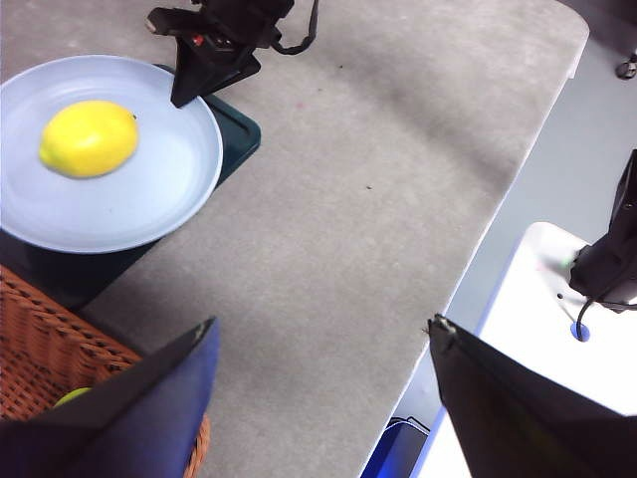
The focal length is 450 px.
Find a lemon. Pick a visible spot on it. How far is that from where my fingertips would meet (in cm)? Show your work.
Where the fingertips would meet: at (325, 331), depth: about 13.3 cm
Lemon: at (88, 137), depth: about 38.9 cm
Ahead = object depth - fingertip depth = 38.9 - 13.3 = 25.6 cm
Right of the fingertips: about -20.4 cm
Down from the fingertips: about -11.4 cm
Total distance = sqrt(ahead^2 + right^2 + down^2) = sqrt(25.6^2 + (-20.4)^2 + (-11.4)^2) = 34.7 cm
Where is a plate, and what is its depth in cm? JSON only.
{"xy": [150, 199], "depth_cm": 42.7}
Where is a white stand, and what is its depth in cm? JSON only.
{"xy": [557, 289], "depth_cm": 45.0}
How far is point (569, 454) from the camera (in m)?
0.071
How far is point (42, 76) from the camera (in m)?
0.441
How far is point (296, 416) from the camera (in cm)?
36.0
